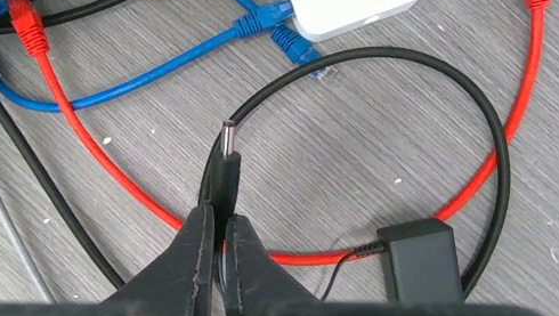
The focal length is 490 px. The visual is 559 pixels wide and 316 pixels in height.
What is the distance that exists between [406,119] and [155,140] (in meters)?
0.147

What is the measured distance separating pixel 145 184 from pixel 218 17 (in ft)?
0.356

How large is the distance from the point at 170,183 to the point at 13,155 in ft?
0.331

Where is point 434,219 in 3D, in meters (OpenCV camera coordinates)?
(0.086, 0.035, 0.287)

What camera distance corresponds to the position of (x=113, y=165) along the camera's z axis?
279 mm

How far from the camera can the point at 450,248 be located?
273mm

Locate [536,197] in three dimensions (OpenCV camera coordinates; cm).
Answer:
(14.4, 2.3, 29.2)

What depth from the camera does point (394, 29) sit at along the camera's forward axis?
293 millimetres

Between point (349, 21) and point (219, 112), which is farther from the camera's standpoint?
point (219, 112)

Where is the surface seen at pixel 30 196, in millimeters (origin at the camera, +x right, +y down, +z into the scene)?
(-154, 24, 290)

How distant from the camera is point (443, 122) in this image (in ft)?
0.960

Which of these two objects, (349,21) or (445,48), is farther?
(445,48)

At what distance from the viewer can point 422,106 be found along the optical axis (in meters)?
0.293

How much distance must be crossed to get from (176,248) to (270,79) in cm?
19.6

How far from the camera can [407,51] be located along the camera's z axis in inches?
11.30

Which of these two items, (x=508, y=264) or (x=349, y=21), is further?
(x=508, y=264)

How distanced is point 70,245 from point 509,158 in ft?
0.852

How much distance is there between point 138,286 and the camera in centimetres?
8.6

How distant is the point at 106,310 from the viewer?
0.033 meters

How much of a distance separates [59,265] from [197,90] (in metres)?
0.136

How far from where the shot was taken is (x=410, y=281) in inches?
10.76
